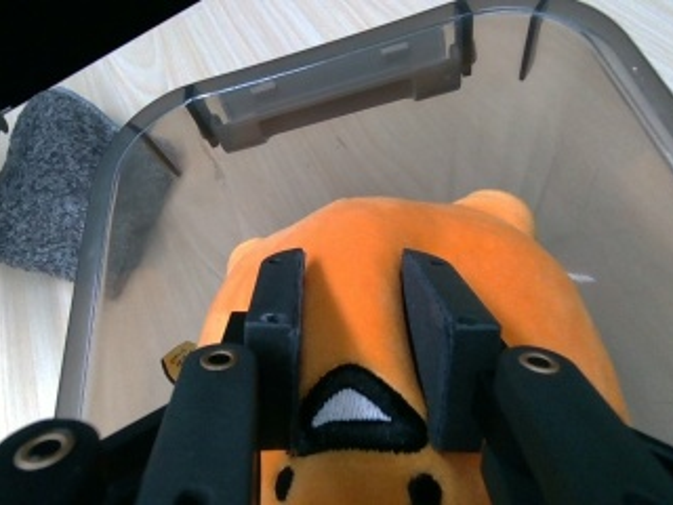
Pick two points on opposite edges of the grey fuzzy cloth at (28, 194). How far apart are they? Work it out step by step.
Real span ~ 13.0 cm
Edges: (9, 263), (59, 89)
Apparent span = sqrt((59 - 9)**2 + (263 - 89)**2) = 181 px
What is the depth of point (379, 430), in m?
0.074
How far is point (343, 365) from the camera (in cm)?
8.1
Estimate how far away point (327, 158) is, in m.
0.295
